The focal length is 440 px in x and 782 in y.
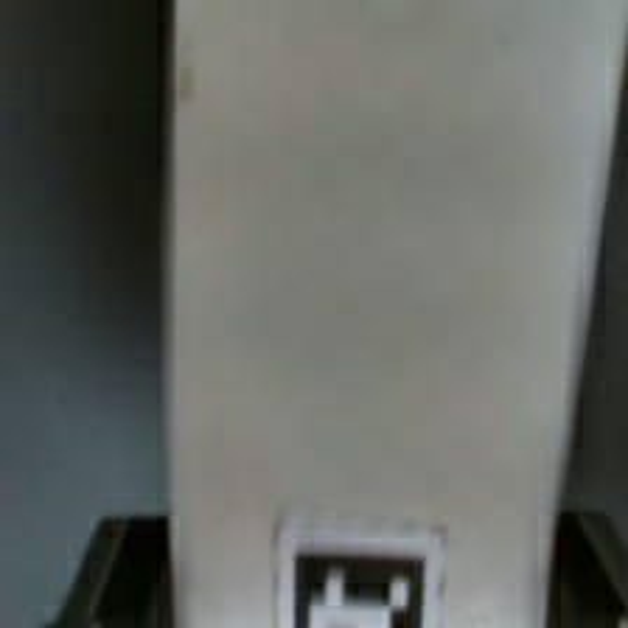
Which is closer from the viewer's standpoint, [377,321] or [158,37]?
[377,321]

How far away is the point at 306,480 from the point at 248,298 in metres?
0.02

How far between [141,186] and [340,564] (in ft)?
0.19

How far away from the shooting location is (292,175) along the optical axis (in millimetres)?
62

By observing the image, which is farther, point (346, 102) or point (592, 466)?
point (592, 466)

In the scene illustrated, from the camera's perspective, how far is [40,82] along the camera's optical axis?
90 mm

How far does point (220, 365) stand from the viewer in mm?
65

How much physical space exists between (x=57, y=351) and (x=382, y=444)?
0.07 meters

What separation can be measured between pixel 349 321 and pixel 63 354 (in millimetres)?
69

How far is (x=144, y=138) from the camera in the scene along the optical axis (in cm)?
9.0

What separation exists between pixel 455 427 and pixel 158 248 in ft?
0.21

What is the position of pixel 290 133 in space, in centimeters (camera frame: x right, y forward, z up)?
(-0.4, 6.2, 1.4)

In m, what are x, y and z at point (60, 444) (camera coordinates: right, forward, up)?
(-0.058, 0.101, -0.017)

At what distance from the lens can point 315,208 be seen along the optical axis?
6.3 centimetres

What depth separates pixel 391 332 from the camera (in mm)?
65

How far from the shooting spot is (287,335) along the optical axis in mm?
65

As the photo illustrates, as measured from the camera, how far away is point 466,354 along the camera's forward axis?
0.215 ft

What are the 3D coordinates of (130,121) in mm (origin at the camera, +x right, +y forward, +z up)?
(-38, 90, 21)

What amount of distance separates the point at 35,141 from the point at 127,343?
2.9 centimetres

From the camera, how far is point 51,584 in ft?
0.35
